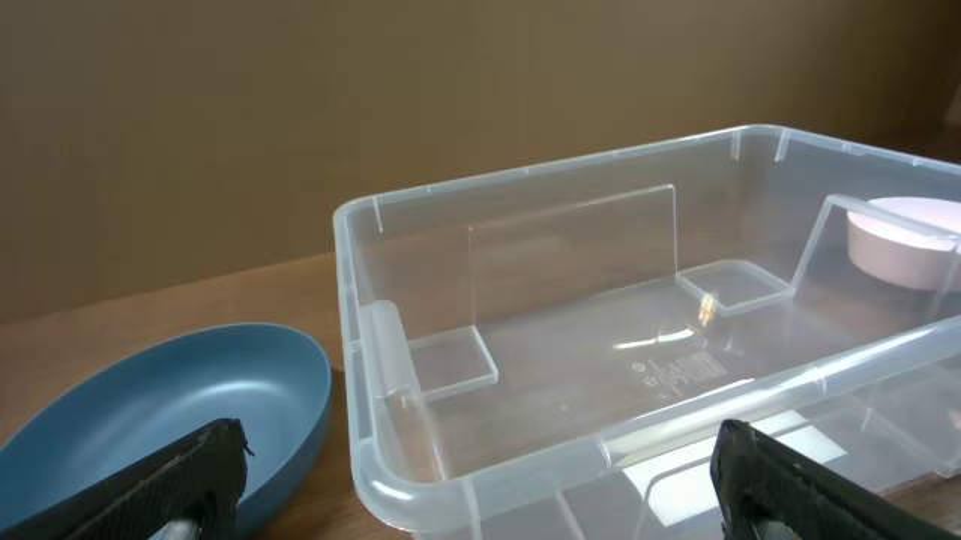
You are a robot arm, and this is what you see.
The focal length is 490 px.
Of the two upright gridlines in a rule-of-thirds overlay, which one, left or right, is more distant from the blue bowl at 245,372? Answer in JSON.
Answer: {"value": "right"}
If the photo were rotated a quarter turn clockwise, would the blue bowl at 245,372 end up nearer the bottom or top? Answer in JSON.
Answer: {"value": "top"}
